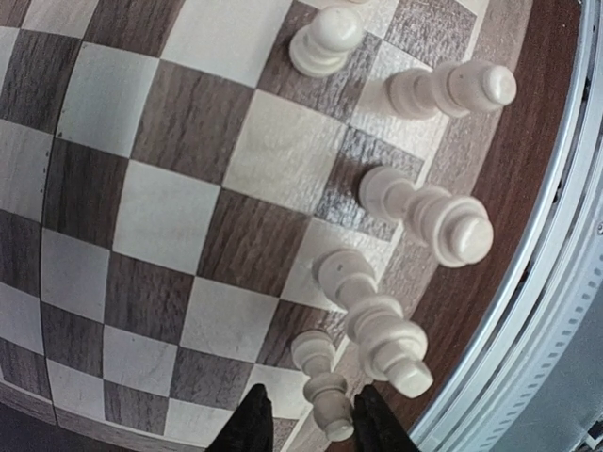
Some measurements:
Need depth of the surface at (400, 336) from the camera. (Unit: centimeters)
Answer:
roughly 6.4 centimeters
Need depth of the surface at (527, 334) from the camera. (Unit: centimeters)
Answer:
roughly 18.2 centimeters
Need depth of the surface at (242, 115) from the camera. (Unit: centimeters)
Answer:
roughly 8.5 centimeters
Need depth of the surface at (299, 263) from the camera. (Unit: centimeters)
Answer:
roughly 10.4 centimeters
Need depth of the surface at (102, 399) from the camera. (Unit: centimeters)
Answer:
roughly 10.7 centimeters
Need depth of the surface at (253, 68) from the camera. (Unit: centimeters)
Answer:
roughly 8.1 centimeters
